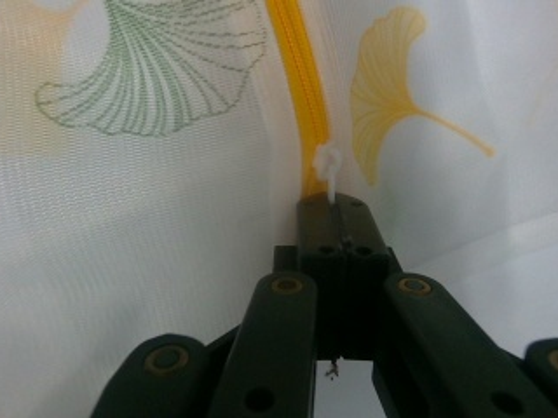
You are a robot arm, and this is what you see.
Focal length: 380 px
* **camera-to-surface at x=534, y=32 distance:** 12.6 cm
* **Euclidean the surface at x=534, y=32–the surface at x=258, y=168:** 10.5 cm
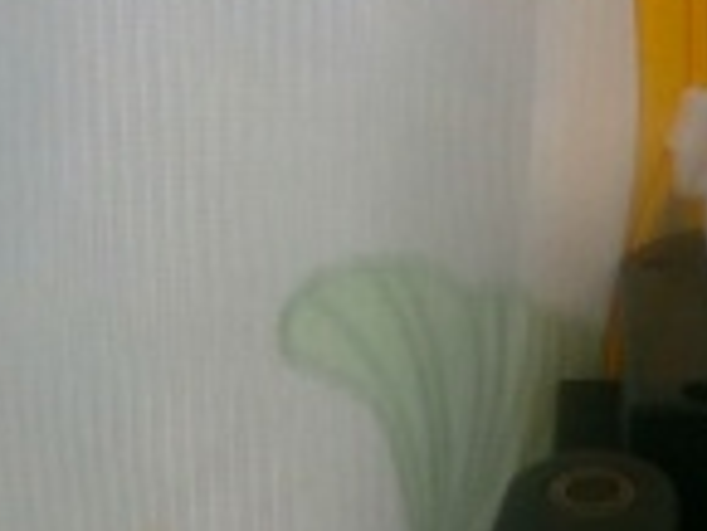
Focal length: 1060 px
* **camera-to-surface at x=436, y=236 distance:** 10.0 cm
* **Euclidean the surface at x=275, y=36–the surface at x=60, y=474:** 5.3 cm
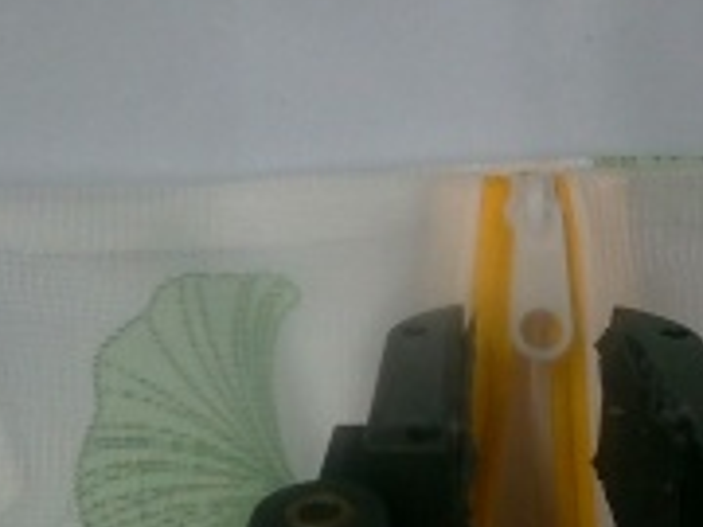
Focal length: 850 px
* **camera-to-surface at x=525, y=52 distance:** 13.8 cm
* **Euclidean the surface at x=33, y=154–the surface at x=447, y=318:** 7.8 cm
